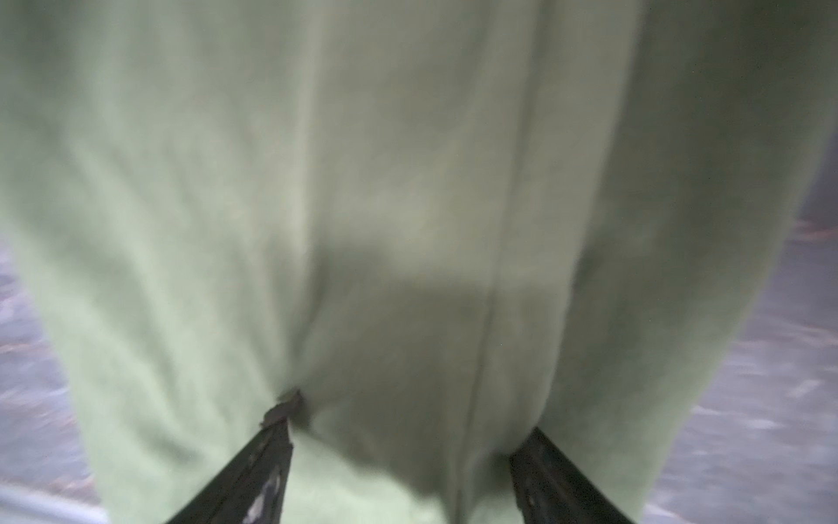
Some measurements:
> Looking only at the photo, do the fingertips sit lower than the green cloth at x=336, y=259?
Yes.
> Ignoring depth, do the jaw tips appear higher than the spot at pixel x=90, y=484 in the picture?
Yes.
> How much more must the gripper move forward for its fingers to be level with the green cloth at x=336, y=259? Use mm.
Roughly 14 millimetres.
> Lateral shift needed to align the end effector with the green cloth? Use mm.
18 millimetres left.
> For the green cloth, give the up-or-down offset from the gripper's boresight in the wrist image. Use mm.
50 millimetres up.
